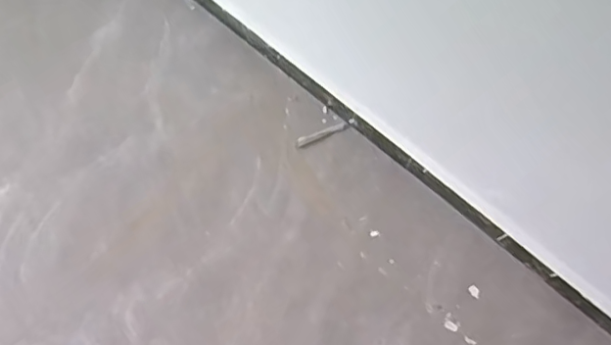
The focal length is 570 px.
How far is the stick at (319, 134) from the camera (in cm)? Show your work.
Edges: (295, 144), (349, 125)
Physical size ≈ 11.9 cm
Apparent size = √((349 − 295)² + (144 − 125)²) = 57 px
Distance from the camera = focal length × physical size ÷ apparent size = 570 × 11.9 ÷ 57 = 119.0 cm
